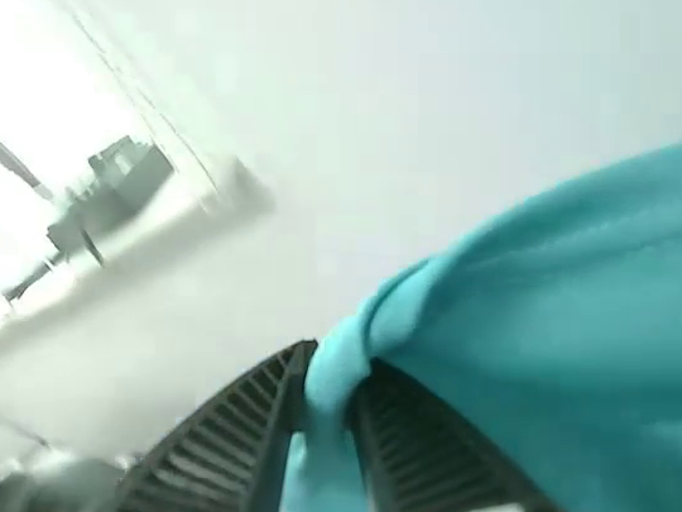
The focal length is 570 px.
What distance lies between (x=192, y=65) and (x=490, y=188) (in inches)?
10.72

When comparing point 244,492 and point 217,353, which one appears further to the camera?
point 217,353

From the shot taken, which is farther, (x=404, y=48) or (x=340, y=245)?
(x=340, y=245)

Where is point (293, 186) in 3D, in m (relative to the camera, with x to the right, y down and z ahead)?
(-0.044, -0.064, 0.527)

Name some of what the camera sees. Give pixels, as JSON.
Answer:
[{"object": "teal shirt", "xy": [560, 319]}]

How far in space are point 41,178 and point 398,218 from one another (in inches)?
15.32

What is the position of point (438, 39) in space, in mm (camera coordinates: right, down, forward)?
(73, -161, 424)

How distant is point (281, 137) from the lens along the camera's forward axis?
0.497m

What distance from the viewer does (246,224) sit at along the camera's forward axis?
0.565 metres

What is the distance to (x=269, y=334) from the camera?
67.2cm

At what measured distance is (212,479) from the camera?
3.50 inches

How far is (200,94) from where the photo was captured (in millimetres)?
487

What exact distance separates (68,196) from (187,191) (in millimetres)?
172

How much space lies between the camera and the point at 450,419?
10.4 centimetres

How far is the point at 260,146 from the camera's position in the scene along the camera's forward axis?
19.91 inches

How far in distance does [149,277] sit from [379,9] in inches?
14.81

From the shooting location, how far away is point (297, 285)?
2.007 feet

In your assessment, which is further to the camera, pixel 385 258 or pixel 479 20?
pixel 385 258
